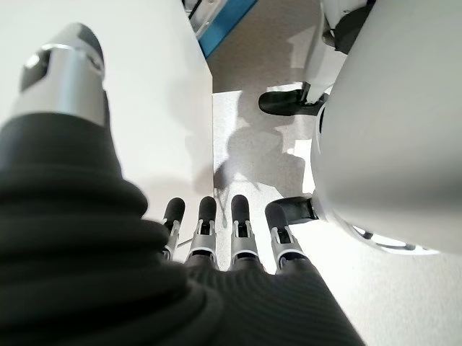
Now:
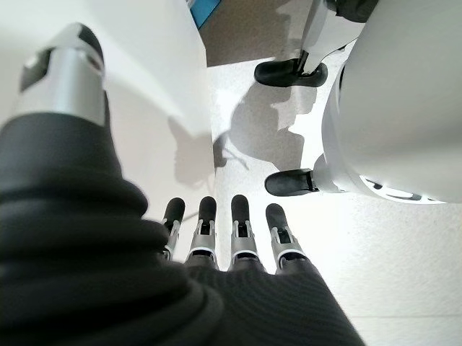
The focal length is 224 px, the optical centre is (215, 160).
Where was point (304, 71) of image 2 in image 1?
[308, 101]
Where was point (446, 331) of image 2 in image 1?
out of view
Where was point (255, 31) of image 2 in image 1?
[260, 61]
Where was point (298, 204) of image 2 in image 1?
[301, 231]
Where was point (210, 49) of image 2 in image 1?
[216, 77]
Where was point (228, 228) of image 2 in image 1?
[227, 255]
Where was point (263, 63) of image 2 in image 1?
[267, 92]
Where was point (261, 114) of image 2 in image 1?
[264, 139]
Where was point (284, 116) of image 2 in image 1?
[286, 143]
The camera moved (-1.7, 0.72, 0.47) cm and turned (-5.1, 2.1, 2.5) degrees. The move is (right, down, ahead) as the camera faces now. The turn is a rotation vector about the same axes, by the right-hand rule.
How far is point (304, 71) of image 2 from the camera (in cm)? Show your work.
Match in image 1: (308, 101)
Lens distortion: small
Without the rotation = (308, 101) rotated by (5.1, -2.1, -2.5) degrees = (298, 76)
Parallax in x = 298 - 304 = -6 px, too small to triangulate
Depth: about 57.4 cm
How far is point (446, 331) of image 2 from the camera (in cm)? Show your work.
Match in image 1: out of view, so can't triangulate
Depth: about 51.4 cm
